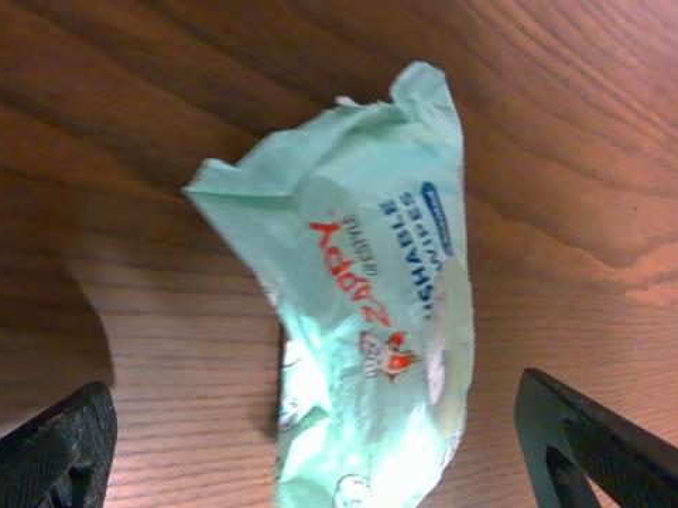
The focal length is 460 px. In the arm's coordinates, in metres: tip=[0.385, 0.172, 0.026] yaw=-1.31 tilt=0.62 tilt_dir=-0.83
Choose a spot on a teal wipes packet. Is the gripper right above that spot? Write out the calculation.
Teal wipes packet: pixel (332, 209)
Going straight down, the gripper lands at: (241, 367)
Gap right in the picture ≈ 0.011 m
Gap up in the picture ≈ 0.043 m
Picture right, in the arm's axes = (cos(yaw), sin(yaw)) = (cos(-1.31), sin(-1.31)) = (0.258, -0.966)
Picture up, in the arm's axes = (-sin(yaw), cos(yaw)) = (0.966, 0.258)
Move = gap right × picture right + gap up × picture up = 0.011 × (0.258, -0.966) + 0.043 × (0.966, 0.258) = (0.044, 0.000) m
Target = tip + move = (0.385, 0.172) + (0.044, 0.000) = (0.429, 0.172) m
Distance to move = √(0.044² + 0.000²) = 0.044 m
Lined up (within 0.02 m)? 0.044 ≥ 0.02, so no
